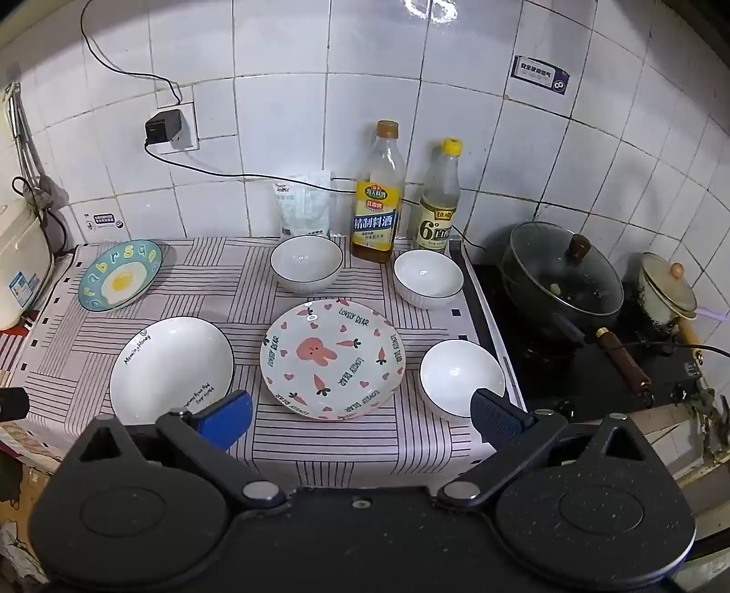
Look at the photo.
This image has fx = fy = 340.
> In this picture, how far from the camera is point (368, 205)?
around 550 mm
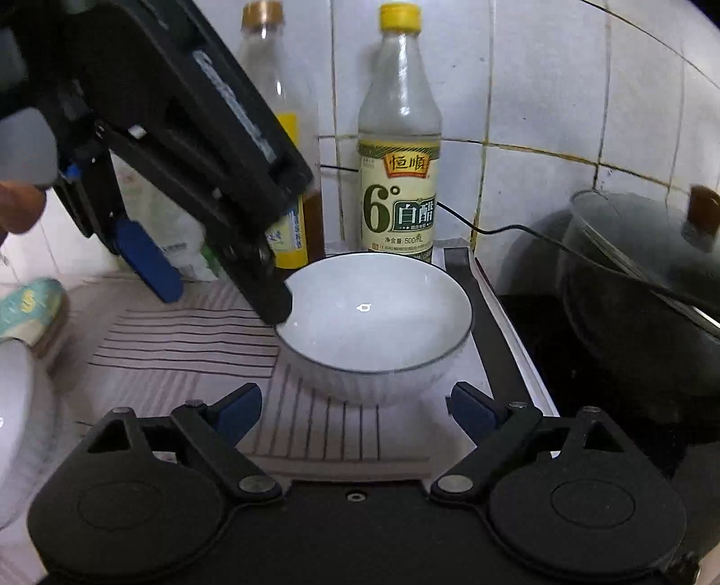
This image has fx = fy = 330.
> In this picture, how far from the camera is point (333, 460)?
around 182 mm
